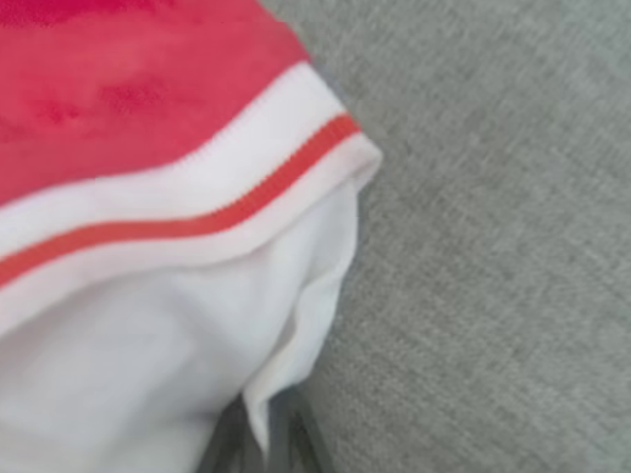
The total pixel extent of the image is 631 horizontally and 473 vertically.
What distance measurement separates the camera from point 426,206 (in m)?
0.112

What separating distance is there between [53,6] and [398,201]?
6.7cm

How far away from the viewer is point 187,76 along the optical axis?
97mm

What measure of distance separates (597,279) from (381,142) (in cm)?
4.8

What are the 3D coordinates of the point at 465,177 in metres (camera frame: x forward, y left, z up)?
(0.116, -0.027, 0.010)

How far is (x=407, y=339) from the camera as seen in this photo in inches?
4.15

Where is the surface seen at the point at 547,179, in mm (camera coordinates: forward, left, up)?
(120, -43, 10)

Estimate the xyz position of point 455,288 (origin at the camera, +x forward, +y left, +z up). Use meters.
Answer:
(0.110, -0.025, -0.009)

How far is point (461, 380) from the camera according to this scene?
106 millimetres

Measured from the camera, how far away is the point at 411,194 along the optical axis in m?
0.112

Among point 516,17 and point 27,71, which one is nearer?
point 27,71

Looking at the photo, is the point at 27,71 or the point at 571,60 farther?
the point at 571,60

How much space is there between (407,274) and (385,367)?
1.7 centimetres

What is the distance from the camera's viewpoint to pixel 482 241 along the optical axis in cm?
11.3

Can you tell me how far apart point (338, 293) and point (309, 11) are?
53 millimetres

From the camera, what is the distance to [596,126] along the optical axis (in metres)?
0.126

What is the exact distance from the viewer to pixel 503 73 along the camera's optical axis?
123 millimetres

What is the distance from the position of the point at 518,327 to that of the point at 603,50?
0.061 meters

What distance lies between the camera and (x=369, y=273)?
0.107 meters
